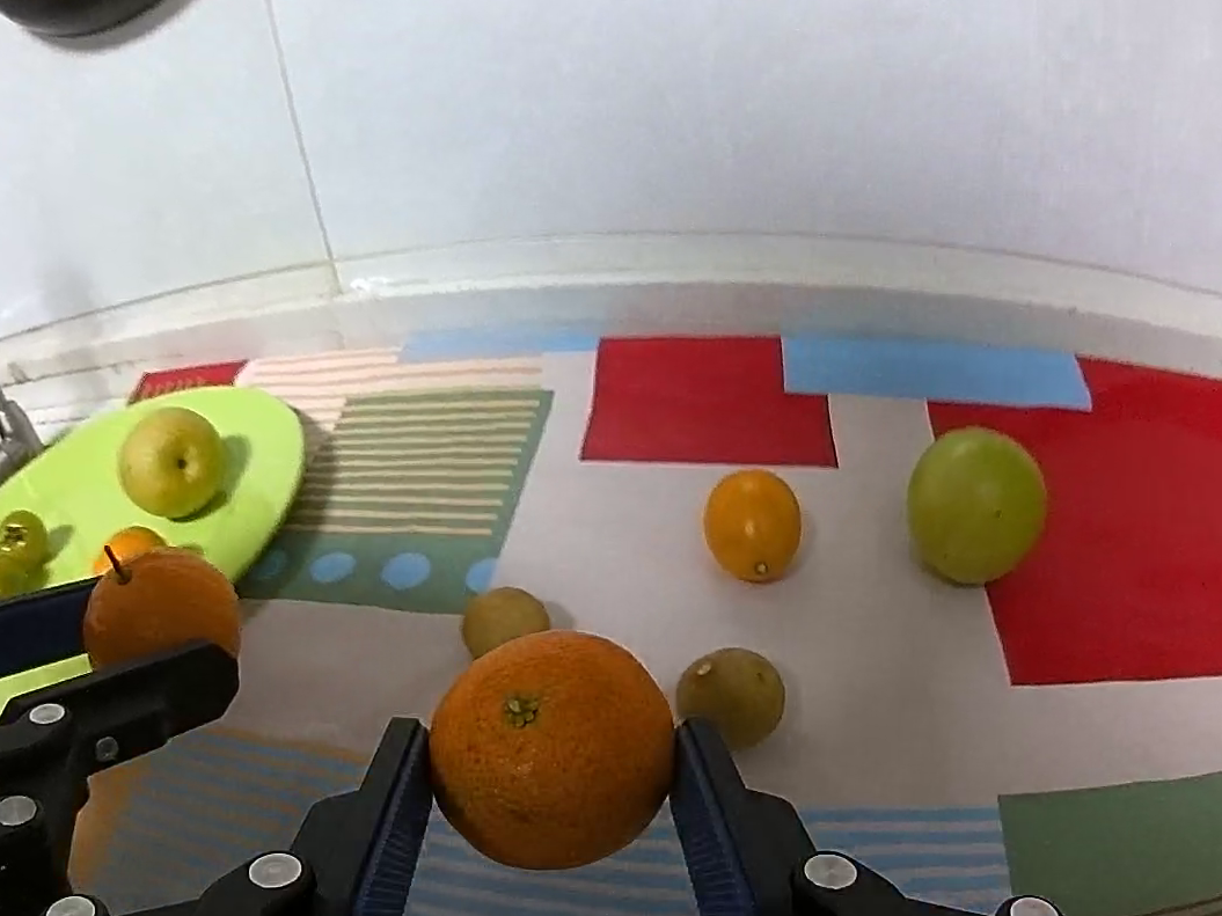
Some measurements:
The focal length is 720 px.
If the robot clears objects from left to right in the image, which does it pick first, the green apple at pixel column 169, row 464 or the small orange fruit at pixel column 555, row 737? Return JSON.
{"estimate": "the green apple"}
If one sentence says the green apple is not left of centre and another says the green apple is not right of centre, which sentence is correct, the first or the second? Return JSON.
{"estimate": "the second"}
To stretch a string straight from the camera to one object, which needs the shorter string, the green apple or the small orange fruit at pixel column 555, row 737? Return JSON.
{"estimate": "the small orange fruit"}
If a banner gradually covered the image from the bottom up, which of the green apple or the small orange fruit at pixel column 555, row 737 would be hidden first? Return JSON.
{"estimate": "the small orange fruit"}
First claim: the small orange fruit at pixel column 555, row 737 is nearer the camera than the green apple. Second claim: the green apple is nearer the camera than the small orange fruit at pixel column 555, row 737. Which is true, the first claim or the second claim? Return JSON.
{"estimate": "the first claim"}
